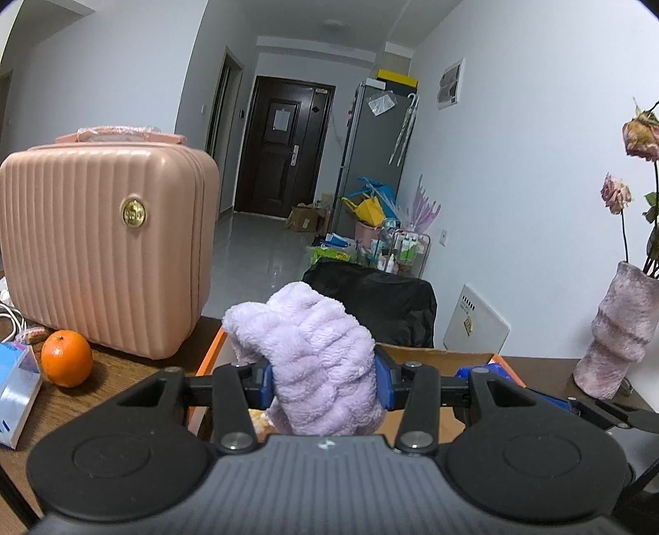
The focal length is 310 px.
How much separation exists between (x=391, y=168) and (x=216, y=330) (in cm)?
261.1

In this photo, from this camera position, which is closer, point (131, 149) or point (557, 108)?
point (131, 149)

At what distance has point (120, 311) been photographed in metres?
0.266

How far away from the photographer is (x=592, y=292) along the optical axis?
61.6 centimetres

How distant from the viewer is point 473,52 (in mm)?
1354

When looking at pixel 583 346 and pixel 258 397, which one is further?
pixel 583 346

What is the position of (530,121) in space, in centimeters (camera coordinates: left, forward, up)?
(-80.8, 92.0, 61.4)

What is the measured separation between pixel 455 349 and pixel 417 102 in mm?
2224

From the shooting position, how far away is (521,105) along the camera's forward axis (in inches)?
38.09

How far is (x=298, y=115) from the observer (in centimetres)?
399.2

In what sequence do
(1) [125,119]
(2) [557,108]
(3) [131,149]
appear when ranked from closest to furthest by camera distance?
(3) [131,149], (2) [557,108], (1) [125,119]

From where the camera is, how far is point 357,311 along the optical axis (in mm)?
1101

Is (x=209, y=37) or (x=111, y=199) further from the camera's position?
(x=209, y=37)

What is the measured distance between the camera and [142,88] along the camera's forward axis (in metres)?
1.854

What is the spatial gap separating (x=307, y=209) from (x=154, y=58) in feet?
8.768

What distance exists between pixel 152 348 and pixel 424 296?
3.073 ft

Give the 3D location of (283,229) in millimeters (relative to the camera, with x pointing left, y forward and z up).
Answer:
(587, 4024, 606)

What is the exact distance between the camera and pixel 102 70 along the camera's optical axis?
171.6 cm

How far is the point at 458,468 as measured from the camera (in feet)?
0.156

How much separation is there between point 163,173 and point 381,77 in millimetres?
2968

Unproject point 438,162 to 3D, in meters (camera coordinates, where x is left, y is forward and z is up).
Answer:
(-0.735, 1.857, 0.749)

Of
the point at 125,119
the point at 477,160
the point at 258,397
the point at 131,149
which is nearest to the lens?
the point at 258,397

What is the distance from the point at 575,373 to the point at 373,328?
2.369 ft
